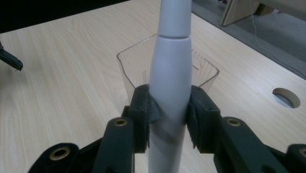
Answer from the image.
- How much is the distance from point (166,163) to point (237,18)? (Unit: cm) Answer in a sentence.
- Measured in 3D, the distance from point (166,163) to point (237,18) is 162.2 cm.
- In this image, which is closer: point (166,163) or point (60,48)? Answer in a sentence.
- Comparing point (166,163) with point (60,48), the nearer to the camera is point (166,163).
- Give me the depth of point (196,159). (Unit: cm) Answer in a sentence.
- The depth of point (196,159) is 23.6 cm.
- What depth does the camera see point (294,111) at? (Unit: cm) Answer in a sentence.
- Measured from the camera, point (294,111) is 29.1 cm away.
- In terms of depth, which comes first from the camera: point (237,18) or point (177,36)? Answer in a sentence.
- In the depth comparison of point (237,18) and point (177,36), the closer one is point (177,36).
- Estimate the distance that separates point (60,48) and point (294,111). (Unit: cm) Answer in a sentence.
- The estimated distance from point (294,111) to point (60,48) is 52.8 cm.
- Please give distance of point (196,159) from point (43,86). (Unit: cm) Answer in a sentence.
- The straight-line distance between point (196,159) and point (43,86) is 31.7 cm.
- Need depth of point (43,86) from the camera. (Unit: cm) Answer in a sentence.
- Point (43,86) sits 31.5 cm from the camera.
